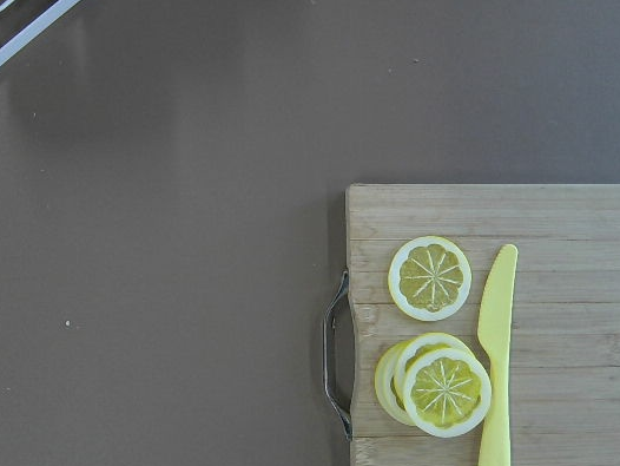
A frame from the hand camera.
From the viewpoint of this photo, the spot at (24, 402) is 37 centimetres away.
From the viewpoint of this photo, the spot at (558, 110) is 42 centimetres away.
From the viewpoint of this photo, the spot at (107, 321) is 38 centimetres away.
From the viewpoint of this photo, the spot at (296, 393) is 39 centimetres away.
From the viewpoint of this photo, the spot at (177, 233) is 39 centimetres away.
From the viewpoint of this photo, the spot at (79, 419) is 37 centimetres away.
